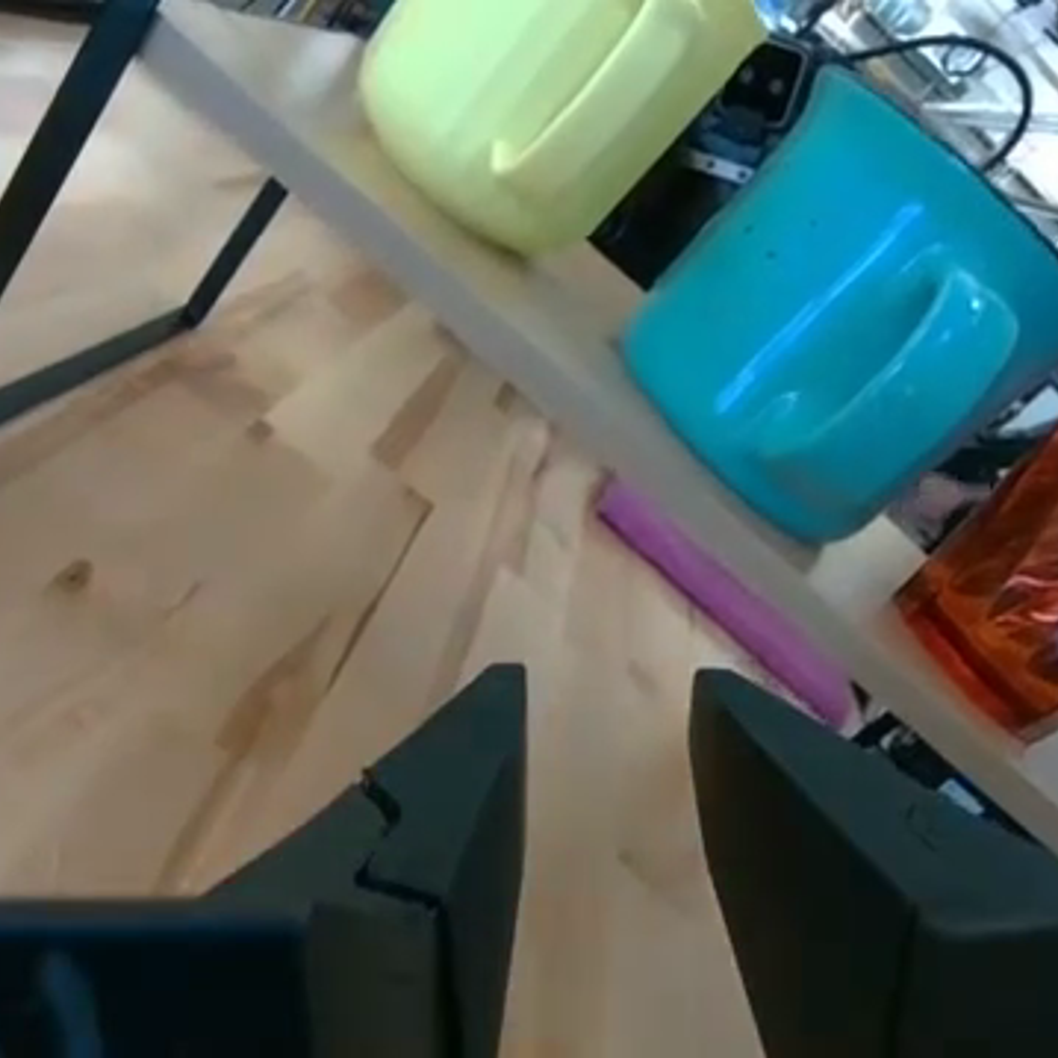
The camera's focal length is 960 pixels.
Compared with the spot now at the image centre, does the teal mug slip out of the picture later or earlier when the camera turns right? Later.
For someone behind the camera facing the same way, is the teal mug on their left-hand side? No.
